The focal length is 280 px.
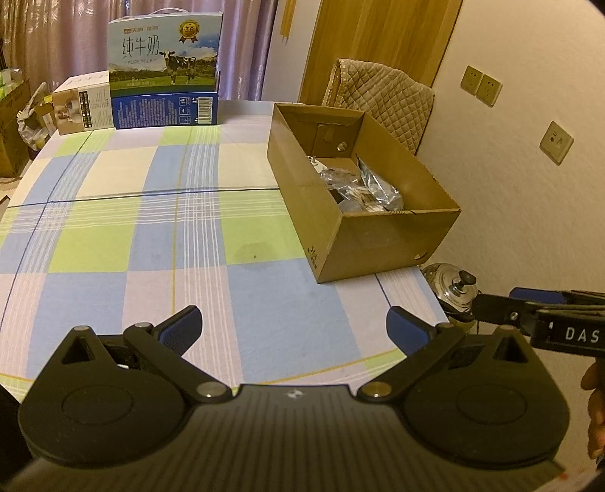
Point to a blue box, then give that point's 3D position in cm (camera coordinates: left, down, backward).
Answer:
(166, 108), at (31.6, -32.4, -59.3)

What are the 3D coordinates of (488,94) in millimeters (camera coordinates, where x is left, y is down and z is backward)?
(-609, -457, -645)

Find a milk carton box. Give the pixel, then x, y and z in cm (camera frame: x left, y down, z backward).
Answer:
[165, 53], at (29.5, -42.3, -49.0)

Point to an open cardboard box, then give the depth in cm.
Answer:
(378, 242), 36.0 cm

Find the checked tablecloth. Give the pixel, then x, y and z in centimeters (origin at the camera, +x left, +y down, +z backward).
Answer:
(151, 235), at (22.3, -0.7, -40.1)

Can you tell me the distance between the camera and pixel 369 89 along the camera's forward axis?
2.663ft

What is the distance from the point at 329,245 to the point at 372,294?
0.117 m

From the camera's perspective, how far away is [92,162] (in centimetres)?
48.9

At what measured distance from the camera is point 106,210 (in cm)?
41.6

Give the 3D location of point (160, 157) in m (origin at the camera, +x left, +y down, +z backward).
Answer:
(0.286, -0.175, -0.537)

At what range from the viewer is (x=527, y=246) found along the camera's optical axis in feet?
1.934

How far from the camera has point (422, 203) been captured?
452 millimetres

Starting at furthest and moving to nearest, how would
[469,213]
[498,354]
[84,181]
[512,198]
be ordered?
1. [469,213]
2. [512,198]
3. [84,181]
4. [498,354]

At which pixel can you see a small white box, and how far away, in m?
(81, 104), 0.505 m

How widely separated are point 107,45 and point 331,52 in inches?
25.48

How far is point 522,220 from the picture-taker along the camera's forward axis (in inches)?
23.73

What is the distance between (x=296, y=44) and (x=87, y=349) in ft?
3.605

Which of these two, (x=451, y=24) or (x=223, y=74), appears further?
(x=223, y=74)

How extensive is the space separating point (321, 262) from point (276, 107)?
1.036ft

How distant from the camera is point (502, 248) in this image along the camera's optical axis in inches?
26.63

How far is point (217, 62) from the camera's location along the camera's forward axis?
552mm

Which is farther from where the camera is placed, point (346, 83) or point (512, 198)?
point (346, 83)
